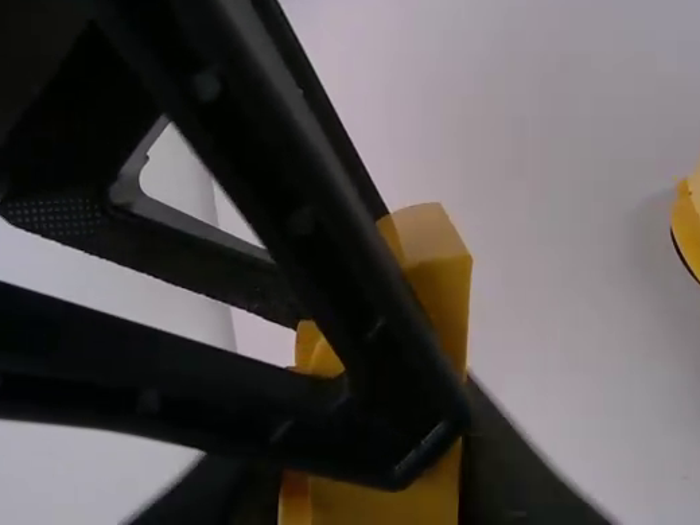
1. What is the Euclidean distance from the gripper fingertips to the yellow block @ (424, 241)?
3.8 centimeters
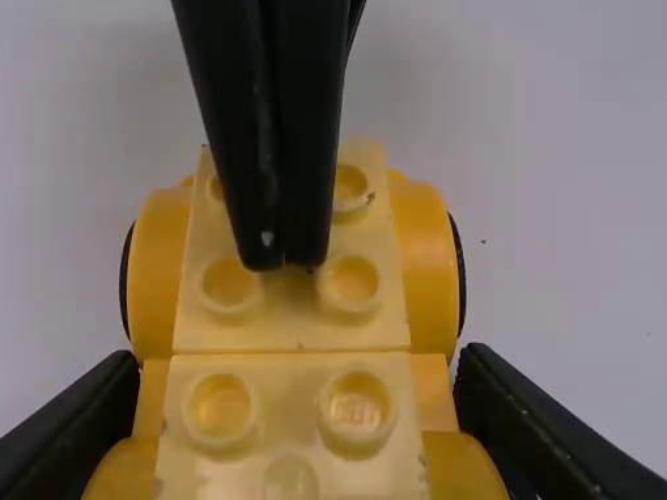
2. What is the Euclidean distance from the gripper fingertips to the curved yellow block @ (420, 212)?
3.8 centimeters
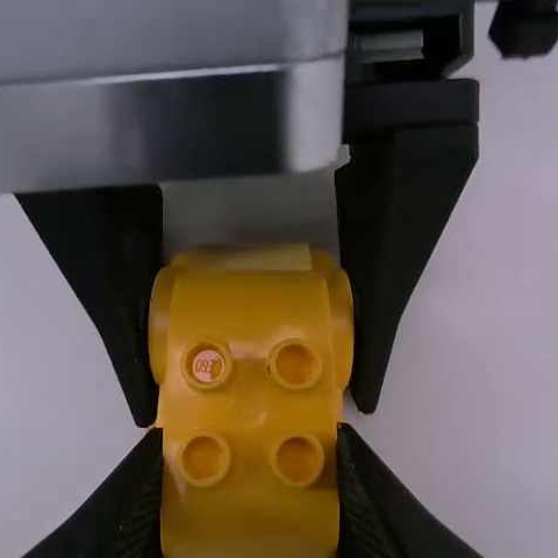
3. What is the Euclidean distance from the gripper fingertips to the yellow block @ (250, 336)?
2.6 centimeters
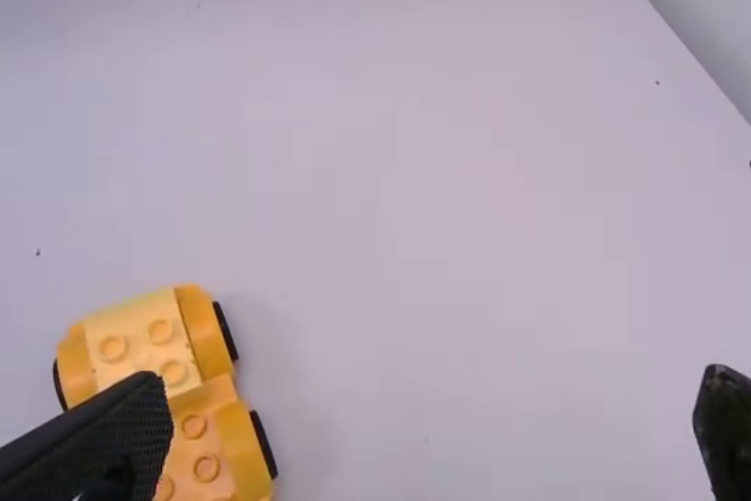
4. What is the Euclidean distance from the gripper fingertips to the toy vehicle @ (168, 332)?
13.9 centimeters
